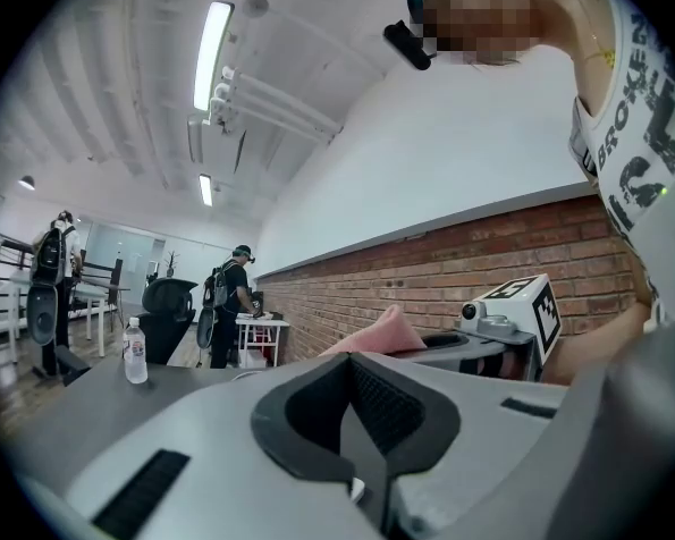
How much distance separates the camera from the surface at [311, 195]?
That's 185.4 cm.

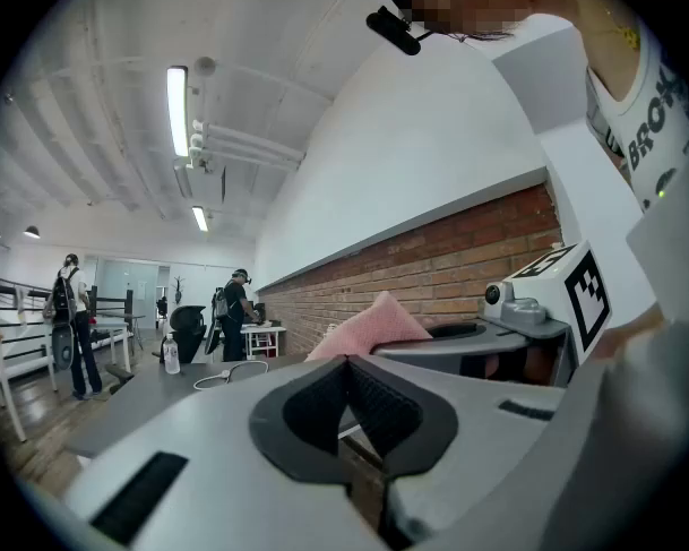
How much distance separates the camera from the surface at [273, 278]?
That's 256.1 cm.

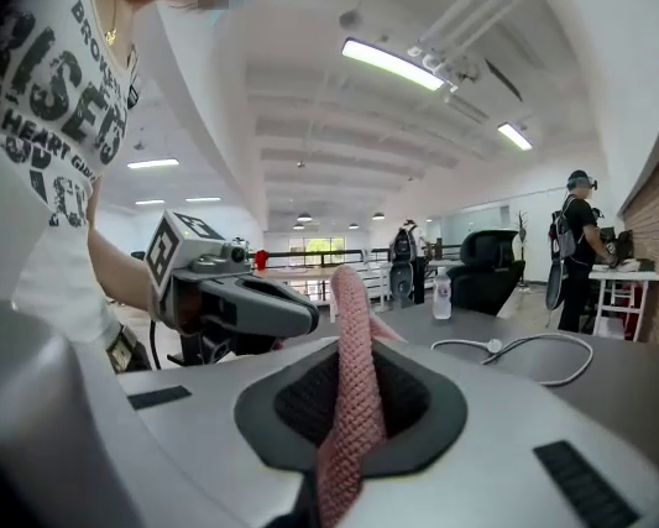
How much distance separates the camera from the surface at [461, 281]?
That's 72.7 cm.

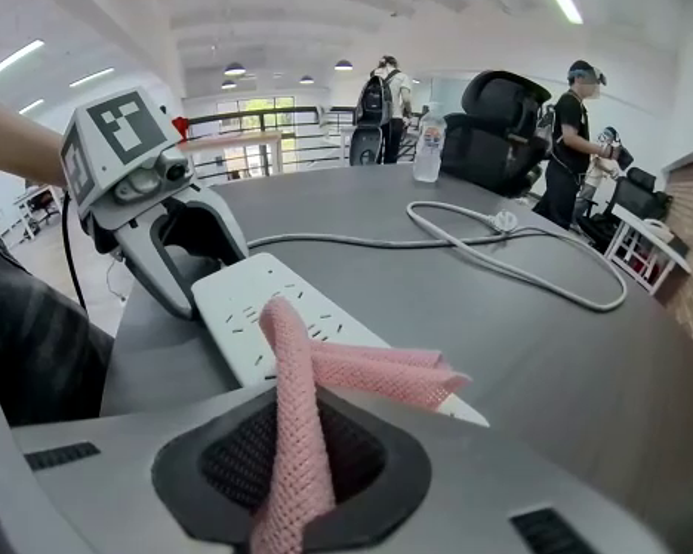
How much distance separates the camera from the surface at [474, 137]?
That's 61.5 cm.

